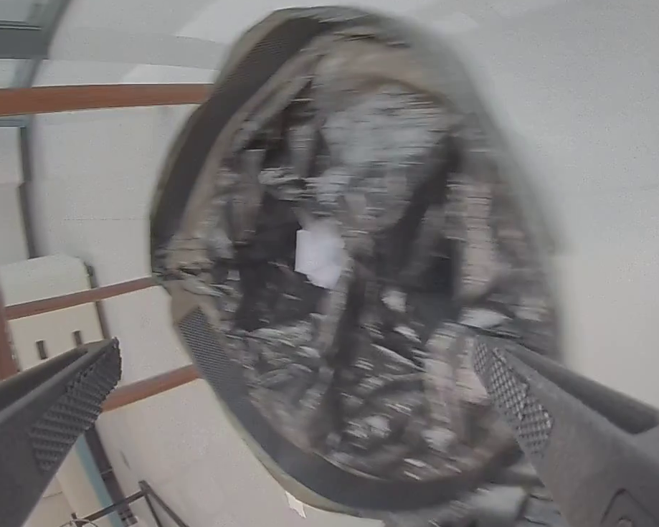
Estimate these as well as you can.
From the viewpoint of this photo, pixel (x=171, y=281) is 0.273 meters away.
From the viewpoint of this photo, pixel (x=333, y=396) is 0.221 meters away.
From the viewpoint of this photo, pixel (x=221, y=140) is 0.199 meters away.
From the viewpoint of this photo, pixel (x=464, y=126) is 0.120 meters away.
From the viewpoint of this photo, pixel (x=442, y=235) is 0.151 meters away.
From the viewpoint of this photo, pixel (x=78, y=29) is 1.025 meters away.
